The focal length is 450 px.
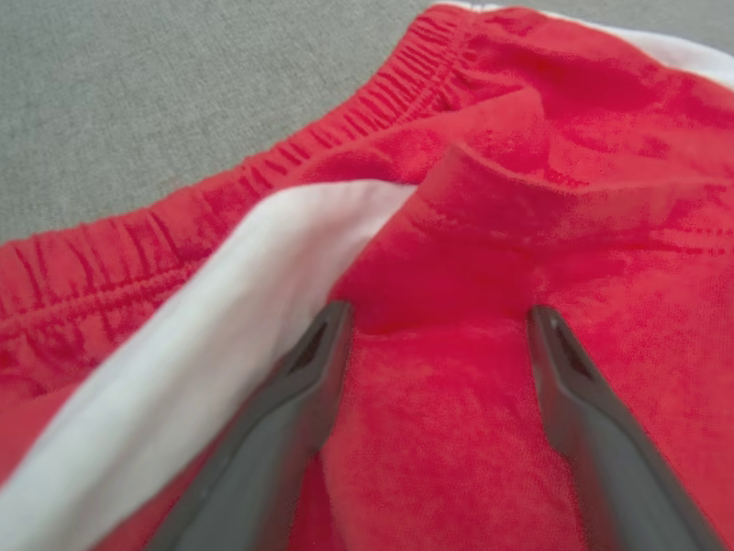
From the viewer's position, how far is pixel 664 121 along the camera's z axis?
0.453 ft

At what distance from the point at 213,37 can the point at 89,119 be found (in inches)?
2.27

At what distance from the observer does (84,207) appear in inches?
5.75

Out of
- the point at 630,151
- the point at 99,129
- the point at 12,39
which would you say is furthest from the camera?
the point at 12,39

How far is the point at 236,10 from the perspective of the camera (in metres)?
0.199

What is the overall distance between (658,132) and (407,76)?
8.5 centimetres

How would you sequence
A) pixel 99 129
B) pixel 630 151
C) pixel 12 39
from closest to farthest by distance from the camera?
pixel 630 151 → pixel 99 129 → pixel 12 39

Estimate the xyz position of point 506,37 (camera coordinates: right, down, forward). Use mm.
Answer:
(45, -78, 143)

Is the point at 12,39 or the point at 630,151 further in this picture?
the point at 12,39

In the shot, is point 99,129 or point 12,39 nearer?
point 99,129

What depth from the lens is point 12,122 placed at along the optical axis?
16.7cm

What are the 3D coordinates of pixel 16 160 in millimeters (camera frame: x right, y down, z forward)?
(-109, -36, 158)

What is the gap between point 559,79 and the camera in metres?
0.142

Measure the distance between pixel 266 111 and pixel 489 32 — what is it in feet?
0.265

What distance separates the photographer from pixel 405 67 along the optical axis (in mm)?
146

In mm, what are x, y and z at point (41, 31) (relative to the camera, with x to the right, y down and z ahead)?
(-125, -94, 193)

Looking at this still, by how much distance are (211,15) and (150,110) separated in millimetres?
60

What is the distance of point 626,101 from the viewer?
0.141 meters

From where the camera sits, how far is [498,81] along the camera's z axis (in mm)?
142

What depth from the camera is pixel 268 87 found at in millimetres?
172

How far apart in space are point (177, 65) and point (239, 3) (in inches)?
1.87

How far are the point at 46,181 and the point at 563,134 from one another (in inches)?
6.40
